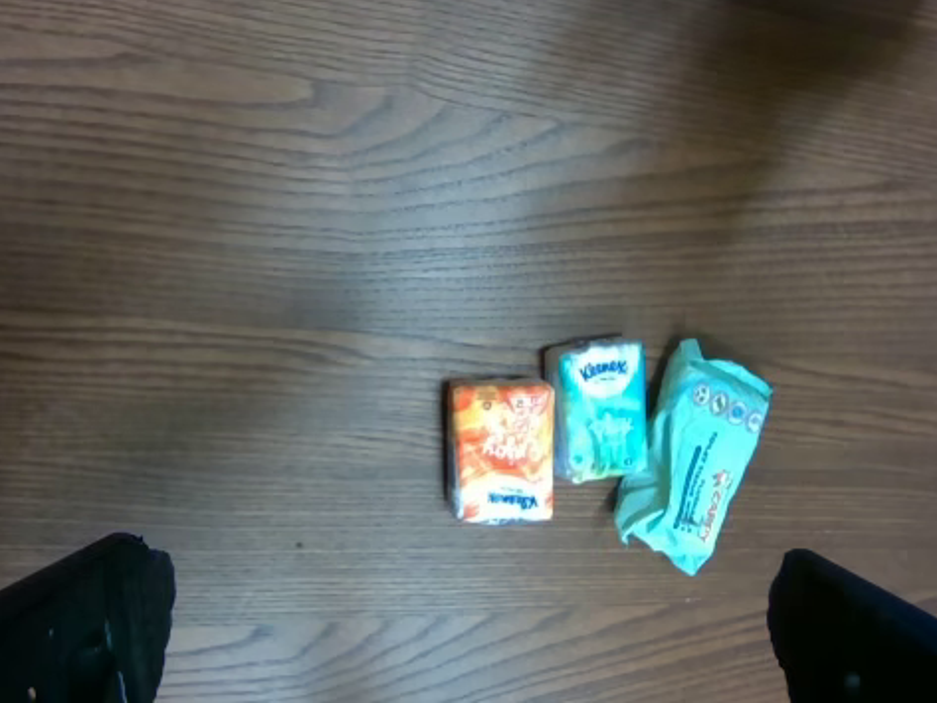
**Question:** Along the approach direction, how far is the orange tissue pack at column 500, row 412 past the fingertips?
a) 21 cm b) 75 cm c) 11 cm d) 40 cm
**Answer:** a) 21 cm

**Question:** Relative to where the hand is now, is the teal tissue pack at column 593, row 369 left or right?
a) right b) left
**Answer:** a) right

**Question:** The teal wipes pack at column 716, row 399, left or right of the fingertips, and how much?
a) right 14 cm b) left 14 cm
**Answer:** a) right 14 cm

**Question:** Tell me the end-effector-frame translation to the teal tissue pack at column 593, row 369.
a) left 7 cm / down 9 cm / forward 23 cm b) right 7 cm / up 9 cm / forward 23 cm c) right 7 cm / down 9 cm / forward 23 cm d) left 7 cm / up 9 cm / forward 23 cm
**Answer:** c) right 7 cm / down 9 cm / forward 23 cm

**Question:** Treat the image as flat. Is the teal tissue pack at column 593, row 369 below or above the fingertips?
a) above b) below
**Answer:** a) above

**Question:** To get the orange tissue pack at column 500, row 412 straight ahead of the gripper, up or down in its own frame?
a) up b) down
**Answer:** b) down

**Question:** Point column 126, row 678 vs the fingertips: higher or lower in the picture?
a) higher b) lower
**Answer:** b) lower

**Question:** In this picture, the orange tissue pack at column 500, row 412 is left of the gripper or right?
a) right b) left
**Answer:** a) right

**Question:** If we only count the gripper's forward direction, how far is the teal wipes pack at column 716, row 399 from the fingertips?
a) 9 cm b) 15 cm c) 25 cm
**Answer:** c) 25 cm

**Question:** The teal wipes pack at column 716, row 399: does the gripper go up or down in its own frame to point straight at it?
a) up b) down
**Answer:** b) down

